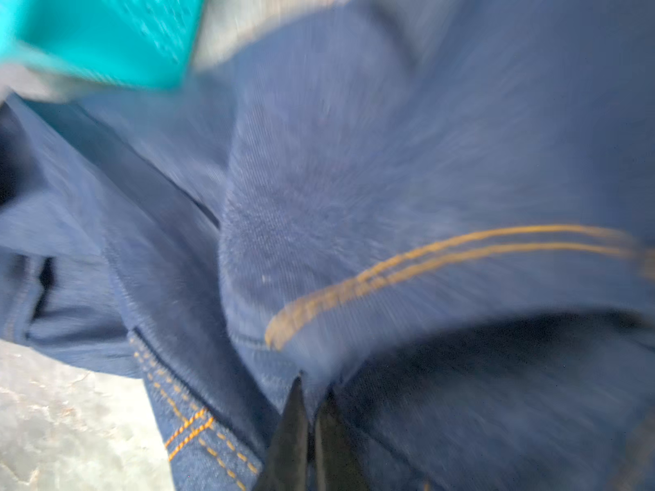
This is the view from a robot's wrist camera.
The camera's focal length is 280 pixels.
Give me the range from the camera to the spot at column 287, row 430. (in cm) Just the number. 6.8
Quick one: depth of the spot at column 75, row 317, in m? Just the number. 0.205
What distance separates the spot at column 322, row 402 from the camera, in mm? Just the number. 80
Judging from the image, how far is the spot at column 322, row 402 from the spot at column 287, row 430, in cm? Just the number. 1.5
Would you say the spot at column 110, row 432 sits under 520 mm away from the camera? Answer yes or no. Yes.
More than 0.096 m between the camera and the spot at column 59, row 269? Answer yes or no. Yes.
